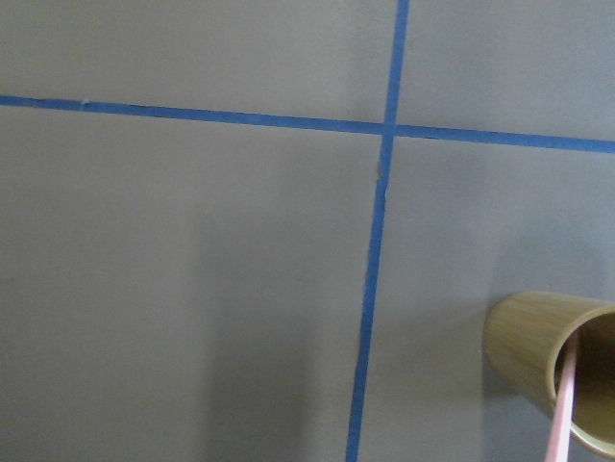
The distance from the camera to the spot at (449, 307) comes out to 14.6 inches.
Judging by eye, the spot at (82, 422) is 15.6 inches from the camera.
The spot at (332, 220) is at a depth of 15.2 inches.
